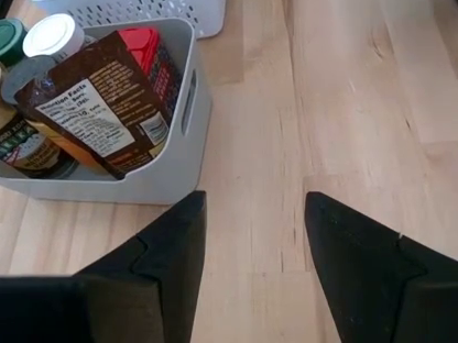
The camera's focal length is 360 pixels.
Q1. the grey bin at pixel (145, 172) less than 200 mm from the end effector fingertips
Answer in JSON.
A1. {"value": true}

